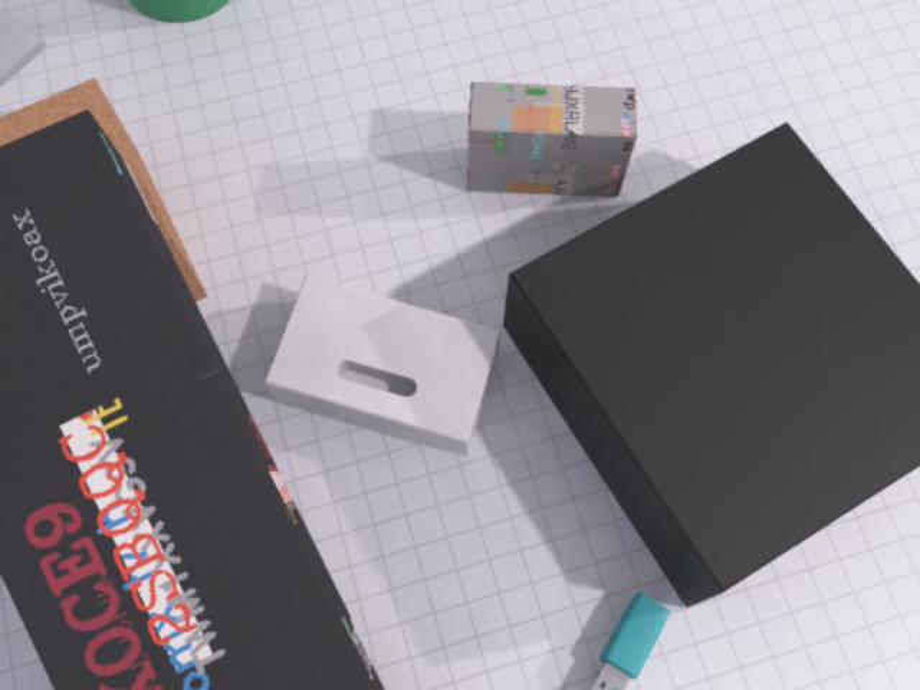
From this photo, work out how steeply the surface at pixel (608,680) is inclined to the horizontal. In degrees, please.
1°

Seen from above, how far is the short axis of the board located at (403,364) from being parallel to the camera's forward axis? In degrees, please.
17°

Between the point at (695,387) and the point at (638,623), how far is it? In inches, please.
2.8 in

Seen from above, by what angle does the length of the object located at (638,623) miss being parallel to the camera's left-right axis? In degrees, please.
58°

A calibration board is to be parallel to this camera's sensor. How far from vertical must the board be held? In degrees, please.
70°

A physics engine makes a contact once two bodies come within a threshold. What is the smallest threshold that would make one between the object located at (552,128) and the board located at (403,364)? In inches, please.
2.1 in

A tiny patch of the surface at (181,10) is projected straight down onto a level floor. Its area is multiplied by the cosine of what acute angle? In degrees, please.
83°

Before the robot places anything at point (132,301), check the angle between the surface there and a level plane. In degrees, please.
14°

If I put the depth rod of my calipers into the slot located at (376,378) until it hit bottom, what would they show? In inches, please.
0.4 in

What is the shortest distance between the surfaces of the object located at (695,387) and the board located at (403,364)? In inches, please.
0.2 in

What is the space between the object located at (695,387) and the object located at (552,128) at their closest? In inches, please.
0.8 in

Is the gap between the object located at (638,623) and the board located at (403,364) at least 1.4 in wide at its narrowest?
yes

